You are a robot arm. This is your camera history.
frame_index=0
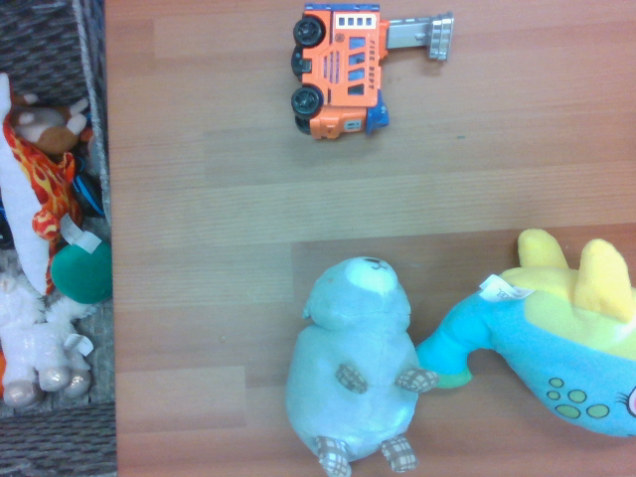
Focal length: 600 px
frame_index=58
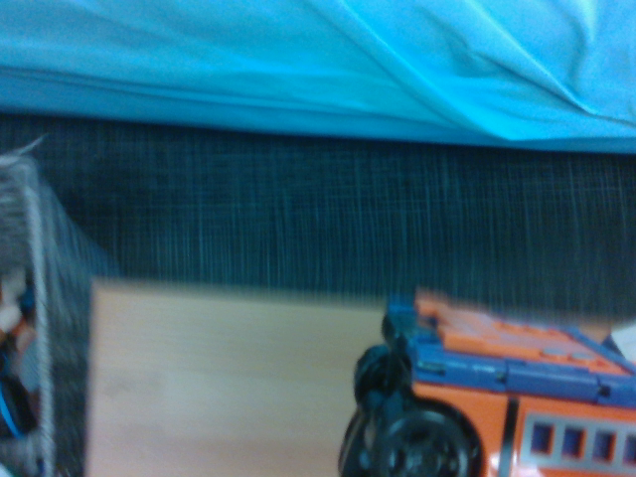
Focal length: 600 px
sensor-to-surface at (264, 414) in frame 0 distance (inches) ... 17.7
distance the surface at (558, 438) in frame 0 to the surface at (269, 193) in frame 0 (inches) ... 10.8
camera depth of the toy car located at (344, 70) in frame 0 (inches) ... 16.6
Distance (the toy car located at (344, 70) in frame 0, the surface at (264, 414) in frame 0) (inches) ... 10.1
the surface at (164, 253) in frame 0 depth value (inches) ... 18.2
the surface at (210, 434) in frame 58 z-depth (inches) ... 13.8
